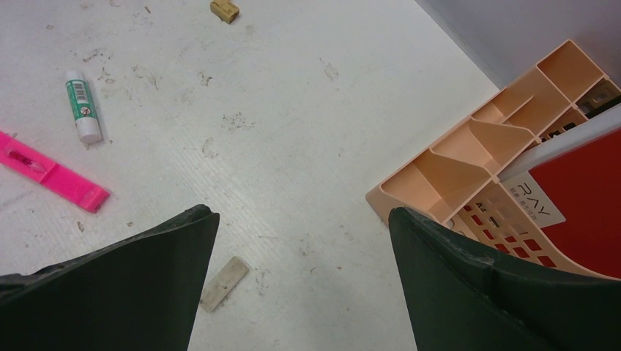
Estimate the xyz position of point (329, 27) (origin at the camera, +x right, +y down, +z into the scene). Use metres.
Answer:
(0.031, -0.209, 0.448)

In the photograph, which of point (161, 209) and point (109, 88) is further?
point (109, 88)

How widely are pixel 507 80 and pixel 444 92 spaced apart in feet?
0.39

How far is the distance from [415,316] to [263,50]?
38.0cm

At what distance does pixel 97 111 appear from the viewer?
348 mm

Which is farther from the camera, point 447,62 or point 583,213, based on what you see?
point 447,62

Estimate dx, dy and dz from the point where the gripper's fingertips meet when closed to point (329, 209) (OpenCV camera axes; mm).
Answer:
(28, 21, 214)

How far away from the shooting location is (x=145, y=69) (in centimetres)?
37.4

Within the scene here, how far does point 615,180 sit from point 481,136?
14.8 cm

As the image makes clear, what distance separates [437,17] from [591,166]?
0.34 meters

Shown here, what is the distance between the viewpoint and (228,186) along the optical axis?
349mm

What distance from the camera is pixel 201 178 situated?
0.35 m

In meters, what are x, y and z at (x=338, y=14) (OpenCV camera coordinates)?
(0.044, -0.232, 0.458)

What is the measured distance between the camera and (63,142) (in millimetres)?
330

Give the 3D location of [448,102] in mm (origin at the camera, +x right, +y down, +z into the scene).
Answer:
(198, -102, 446)

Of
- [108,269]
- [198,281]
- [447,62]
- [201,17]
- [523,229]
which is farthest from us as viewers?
[447,62]

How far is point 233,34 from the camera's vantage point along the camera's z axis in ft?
1.35

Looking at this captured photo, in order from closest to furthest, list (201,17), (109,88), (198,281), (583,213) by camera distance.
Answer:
(198,281)
(583,213)
(109,88)
(201,17)

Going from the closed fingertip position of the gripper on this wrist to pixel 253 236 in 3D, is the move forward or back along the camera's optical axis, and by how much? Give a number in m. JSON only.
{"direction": "forward", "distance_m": 0.188}

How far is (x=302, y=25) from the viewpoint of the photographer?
440 millimetres

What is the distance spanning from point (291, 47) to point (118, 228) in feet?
0.98

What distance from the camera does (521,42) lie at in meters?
0.45

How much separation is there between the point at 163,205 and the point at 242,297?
0.409 feet

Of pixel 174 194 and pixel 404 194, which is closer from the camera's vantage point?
pixel 174 194

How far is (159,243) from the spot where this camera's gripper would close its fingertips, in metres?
0.07

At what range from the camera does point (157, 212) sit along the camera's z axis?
1.070 ft

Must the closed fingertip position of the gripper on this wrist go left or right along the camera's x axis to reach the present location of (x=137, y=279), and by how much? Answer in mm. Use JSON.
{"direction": "left", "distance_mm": 41}
